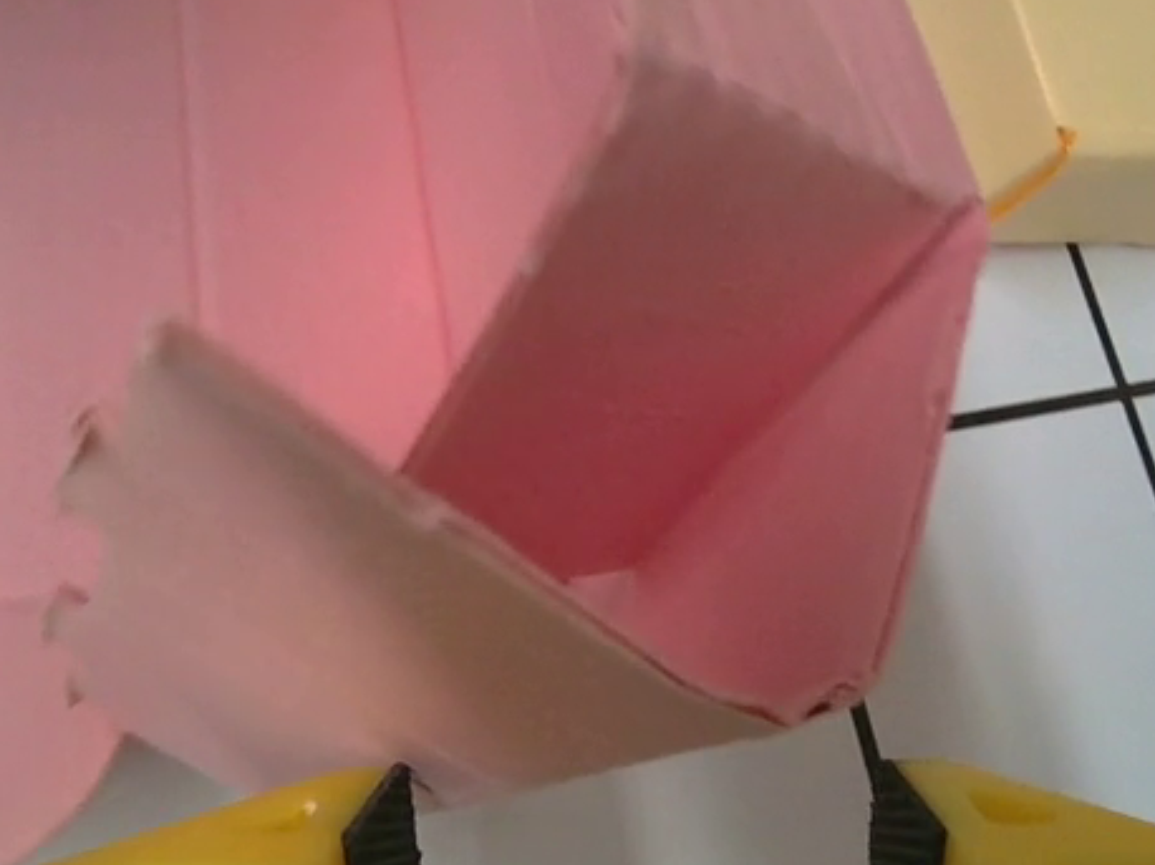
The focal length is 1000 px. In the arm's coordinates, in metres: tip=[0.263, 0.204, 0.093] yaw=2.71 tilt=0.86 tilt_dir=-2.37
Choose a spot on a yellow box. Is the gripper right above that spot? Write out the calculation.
Yellow box: pixel (1128, 44)
Going straight down, the gripper lands at: (451, 811)
Gap right in the image ≈ 0.131 m
Gap up in the image ≈ 0.155 m
Image right, in the arm's axes = (cos(yaw), sin(yaw)) = (cos(2.71), sin(2.71)) = (-0.908, 0.418)
Image up, in the arm's axes = (-sin(yaw), cos(yaw)) = (-0.418, -0.908)
Move = gap right × image right + gap up × image up = 0.131 × (-0.908, 0.418) + 0.155 × (-0.418, -0.908) = (-0.184, -0.086) m
Goal = tip + move = (0.263, 0.204) + (-0.184, -0.086) = (0.079, 0.118) m
Length of the move = √((-0.184)² + (-0.086)²) = 0.203 m
Lined up (within 0.02 m)? 0.203 ≥ 0.02, so no
